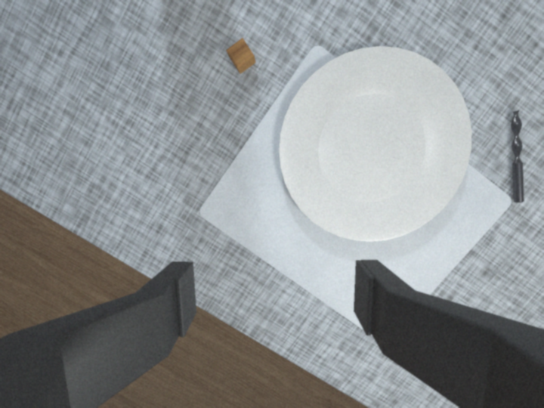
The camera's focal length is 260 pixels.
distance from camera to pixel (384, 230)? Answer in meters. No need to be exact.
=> 0.35 meters
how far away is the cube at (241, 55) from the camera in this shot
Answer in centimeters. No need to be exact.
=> 31 centimeters
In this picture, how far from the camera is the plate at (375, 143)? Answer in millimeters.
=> 339 millimeters
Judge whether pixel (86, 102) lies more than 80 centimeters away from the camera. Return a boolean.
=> false
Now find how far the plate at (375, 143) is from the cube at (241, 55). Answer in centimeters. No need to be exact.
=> 20 centimeters
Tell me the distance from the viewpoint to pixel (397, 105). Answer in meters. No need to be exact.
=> 0.33 meters
